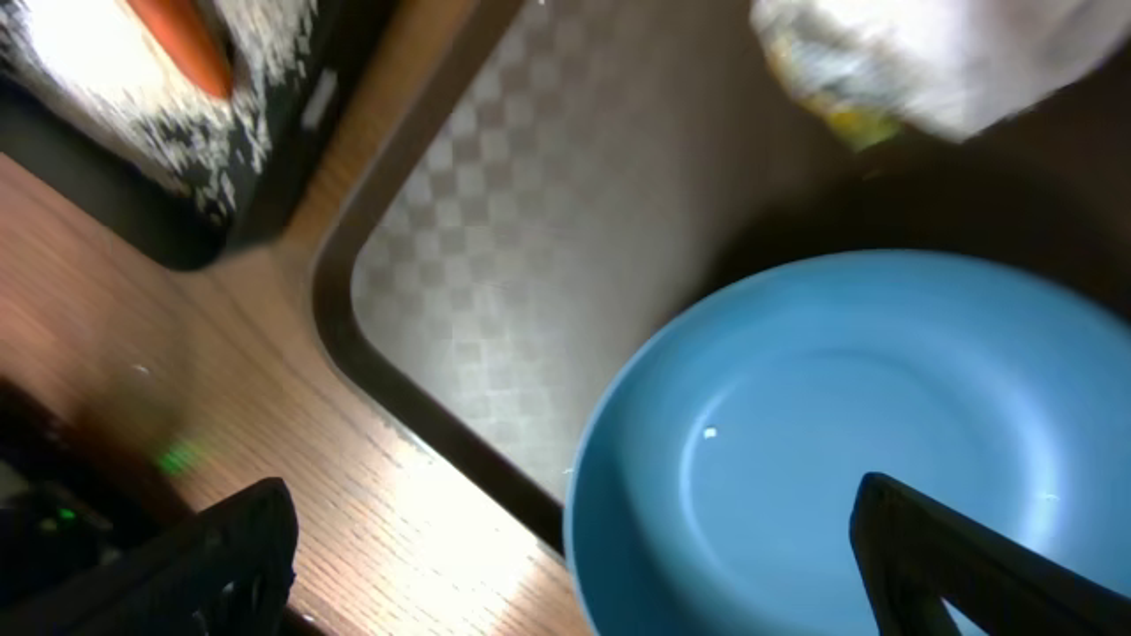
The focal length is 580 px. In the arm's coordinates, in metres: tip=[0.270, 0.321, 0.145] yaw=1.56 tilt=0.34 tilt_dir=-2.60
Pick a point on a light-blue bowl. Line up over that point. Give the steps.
Light-blue bowl: at (912, 364)
Going straight down, the gripper lands at: (620, 369)
Error right in the picture: about 0.111 m
Error up in the picture: about -0.001 m
Picture right, in the arm's axes = (cos(yaw), sin(yaw)) = (cos(1.56), sin(1.56)) = (0.011, 1.000)
Picture up, in the arm's axes = (-sin(yaw), cos(yaw)) = (-1.000, 0.011)
Move = error right * picture right + error up * picture up = 0.111 * (0.011, 1.000) + (-0.001) * (-1.000, 0.011) = (0.002, 0.111) m
Goal = tip + move = (0.270, 0.321) + (0.002, 0.111) = (0.272, 0.432) m
Length of the move = sqrt(0.002^2 + 0.111^2) = 0.111 m
Lined up before the move (within 0.02 m)? 0.111 >= 0.02, so no
